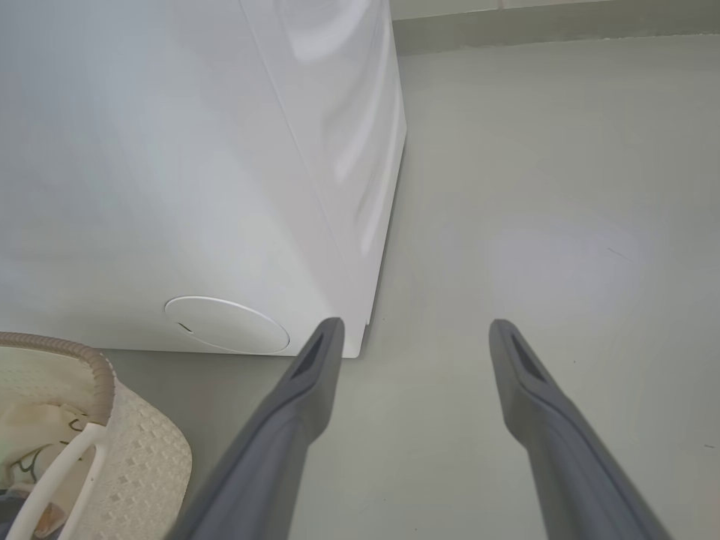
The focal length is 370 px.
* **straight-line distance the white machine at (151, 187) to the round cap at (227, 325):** 156 mm.
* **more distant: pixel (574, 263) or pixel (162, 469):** Pixel (574, 263).
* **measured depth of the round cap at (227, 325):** 332 mm.
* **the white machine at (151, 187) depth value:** 206 mm.
